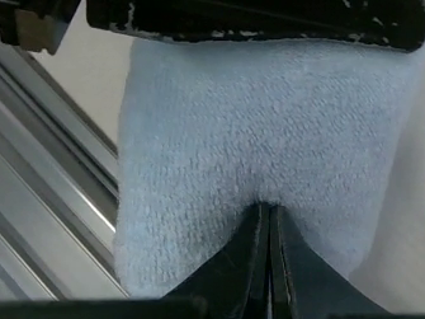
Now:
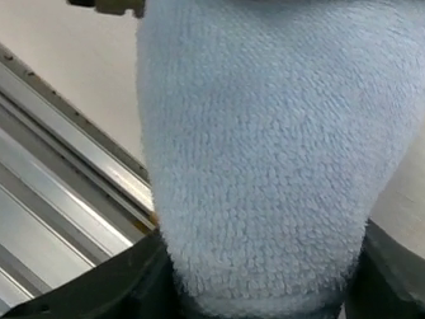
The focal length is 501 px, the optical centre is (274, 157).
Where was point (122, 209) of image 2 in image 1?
[110, 197]
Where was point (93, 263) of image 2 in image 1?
[81, 243]
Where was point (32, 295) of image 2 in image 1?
[28, 266]
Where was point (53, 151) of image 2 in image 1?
[58, 141]
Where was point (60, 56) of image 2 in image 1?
[71, 59]
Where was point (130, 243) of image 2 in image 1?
[113, 228]
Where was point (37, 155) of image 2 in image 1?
[44, 143]
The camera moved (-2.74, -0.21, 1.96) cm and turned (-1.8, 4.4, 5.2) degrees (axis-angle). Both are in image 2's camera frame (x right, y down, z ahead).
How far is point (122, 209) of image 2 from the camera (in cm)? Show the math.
In image 1: (110, 197)
Lens distortion: small
With the camera's turn undone = (110, 197) rotated by (1.8, -4.4, -5.2) degrees = (70, 199)
Shift in x = 70 - 122 = -52 px
Pixels from centre = 70 - 274 = -204 px
Depth = (focal length * move right - pixels from centre * move ahead) / shift = (501 * (-2.74) - (-204) * 1.96) / (-52) = (-1372.74 - (-399.84)) / (-52) = -972.9 / (-52) = 18.7 cm
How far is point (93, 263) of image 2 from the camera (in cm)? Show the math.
In image 1: (81, 243)
Lens distortion: small
With the camera's turn undone = (81, 243) rotated by (1.8, -4.4, -5.2) degrees = (45, 249)
Shift in x = 45 - 93 = -48 px
Pixels from centre = 45 - 274 = -229 px
Depth = (focal length * move right - pixels from centre * move ahead) / shift = (501 * (-2.74) - (-229) * 1.96) / (-48) = (-1372.74 - (-448.84)) / (-48) = -923.9 / (-48) = 19.2 cm
